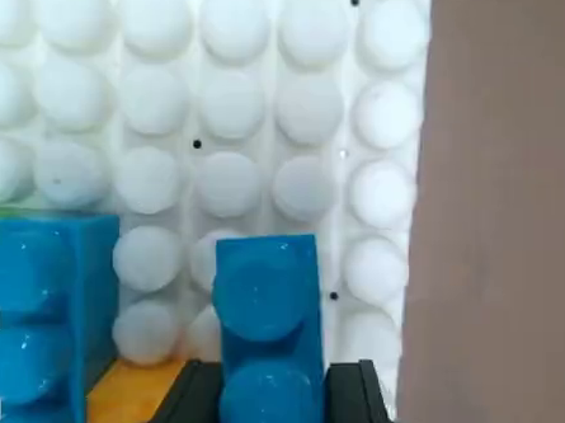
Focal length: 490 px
depth to the orange-yellow block at (136, 390) (millimeters)	192
viewer distance to the blue block at (267, 352) (millimeters)	125
measured depth of the spot at pixel (92, 112) (millimeters)	199
depth at the spot at pixel (142, 47) (millimeters)	196
the spot at pixel (60, 363) camera range (millimeters)	170
the spot at pixel (536, 248) camera distance (millimeters)	233
the spot at pixel (276, 194) observed depth (millimeters)	199
the spot at pixel (83, 163) depth estimate (millimeters)	198
